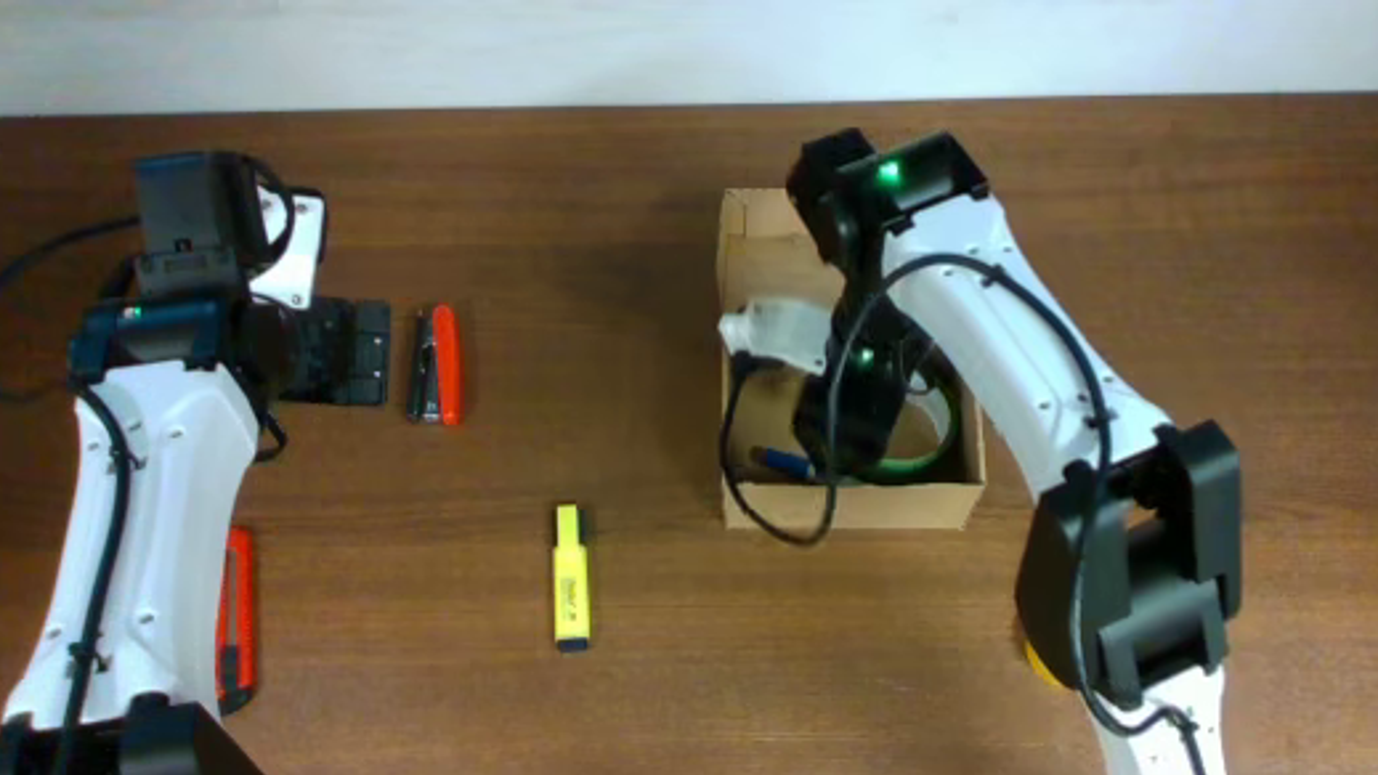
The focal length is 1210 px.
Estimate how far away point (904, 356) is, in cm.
76.8
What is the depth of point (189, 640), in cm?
47.0
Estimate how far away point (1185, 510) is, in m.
0.595
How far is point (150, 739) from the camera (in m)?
0.421
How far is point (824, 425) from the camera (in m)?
0.808
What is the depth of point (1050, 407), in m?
0.570
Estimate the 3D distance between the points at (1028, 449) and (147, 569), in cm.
39.5
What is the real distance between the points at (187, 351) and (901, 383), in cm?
44.0
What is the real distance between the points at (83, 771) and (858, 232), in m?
0.444
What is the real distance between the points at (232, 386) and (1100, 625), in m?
0.412
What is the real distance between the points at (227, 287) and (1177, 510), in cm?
47.1
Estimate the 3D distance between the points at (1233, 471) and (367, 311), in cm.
52.1
